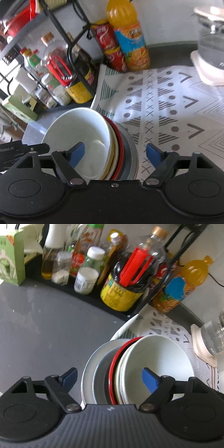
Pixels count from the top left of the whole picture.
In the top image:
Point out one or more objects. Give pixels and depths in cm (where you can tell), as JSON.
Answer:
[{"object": "white bowl", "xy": [77, 131], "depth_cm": 23.7}, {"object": "orange juice bottle", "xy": [128, 38], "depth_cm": 30.5}, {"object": "grey plate", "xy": [131, 151], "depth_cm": 22.3}, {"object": "patterned cloth", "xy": [171, 106], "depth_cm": 29.1}, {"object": "glass kettle", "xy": [221, 45]}]

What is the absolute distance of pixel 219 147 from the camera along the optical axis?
191 mm

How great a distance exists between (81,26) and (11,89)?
1.463 feet

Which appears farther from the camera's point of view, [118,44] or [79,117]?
[118,44]

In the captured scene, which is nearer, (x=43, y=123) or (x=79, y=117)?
(x=79, y=117)

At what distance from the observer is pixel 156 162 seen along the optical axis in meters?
0.101

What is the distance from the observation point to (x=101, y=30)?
32.2cm

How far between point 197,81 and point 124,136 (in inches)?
9.96

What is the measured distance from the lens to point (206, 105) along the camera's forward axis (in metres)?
0.251

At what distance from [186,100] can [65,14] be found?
17.90 inches

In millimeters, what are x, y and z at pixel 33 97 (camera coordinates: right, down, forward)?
(-311, -58, 442)

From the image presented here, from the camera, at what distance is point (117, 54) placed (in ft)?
1.254

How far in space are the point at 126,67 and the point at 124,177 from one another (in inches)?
14.01

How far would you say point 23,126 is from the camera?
116.9 cm

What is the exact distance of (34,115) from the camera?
49.5 centimetres

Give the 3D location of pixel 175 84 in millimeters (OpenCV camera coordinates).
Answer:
(174, -76, 319)

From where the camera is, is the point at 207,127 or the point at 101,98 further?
the point at 101,98

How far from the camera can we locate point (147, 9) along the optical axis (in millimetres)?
288
